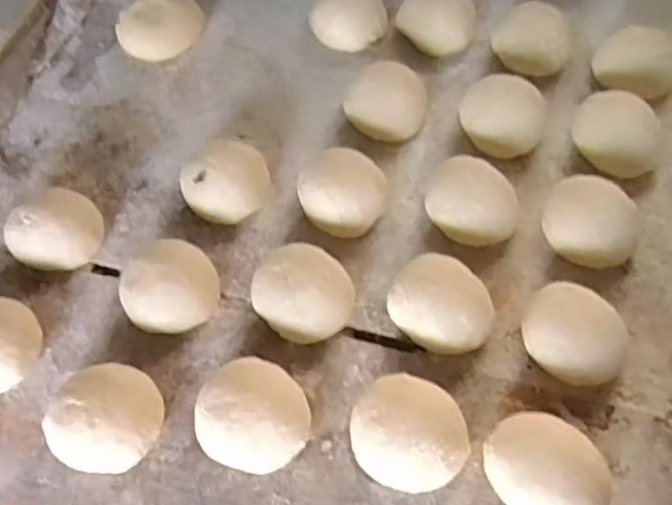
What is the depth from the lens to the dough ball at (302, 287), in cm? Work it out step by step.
Edge pixels: (250, 293), (355, 293)
True size parallel to the image plane ≈ 6.9 cm
Size in the image = 355 - 250 = 105 px
Focal length ≈ 630 px
Distance from the camera = focal length × true size / size in the image = 630 × 6.9 / 105 = 41.4 cm
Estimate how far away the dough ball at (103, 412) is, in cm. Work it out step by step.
Edge pixels: (42, 420), (163, 419)
True size parallel to the image plane ≈ 7.3 cm
Size in the image = √((163 - 42)² + (420 - 419)²) = 121 px
Distance from the camera = focal length × true size / size in the image = 630 × 7.3 / 121 = 38.0 cm
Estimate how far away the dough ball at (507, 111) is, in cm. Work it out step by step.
Edge pixels: (458, 115), (546, 115)
True size parallel to the image plane ≈ 6.7 cm
Size in the image = 546 - 458 = 88 px
Distance from the camera = focal length × true size / size in the image = 630 × 6.7 / 88 = 48.0 cm
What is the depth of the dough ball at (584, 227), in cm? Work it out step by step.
Edge pixels: (541, 221), (639, 221)
True size parallel to the image plane ≈ 6.7 cm
Size in the image = 639 - 541 = 98 px
Distance from the camera = focal length × true size / size in the image = 630 × 6.7 / 98 = 43.1 cm
